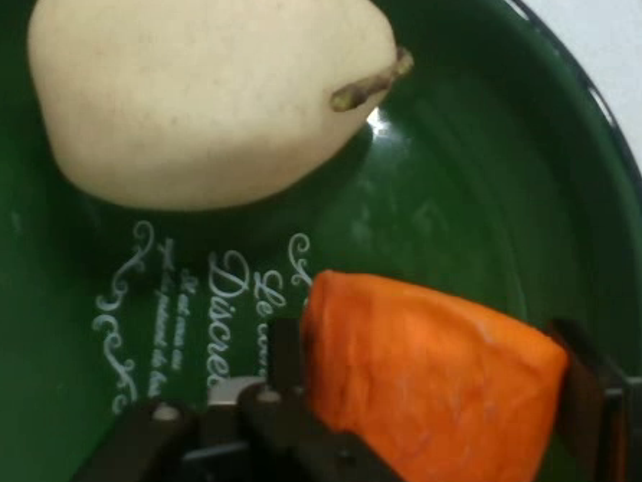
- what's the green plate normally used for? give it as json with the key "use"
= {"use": "holding or serving food"}
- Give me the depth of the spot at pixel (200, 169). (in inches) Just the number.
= 8.1
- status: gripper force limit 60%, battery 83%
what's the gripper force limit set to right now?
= 60%
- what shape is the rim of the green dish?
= curved, looks round
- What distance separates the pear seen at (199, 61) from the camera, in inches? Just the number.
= 7.8
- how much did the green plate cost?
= i can't tell the plate's price from a photo.
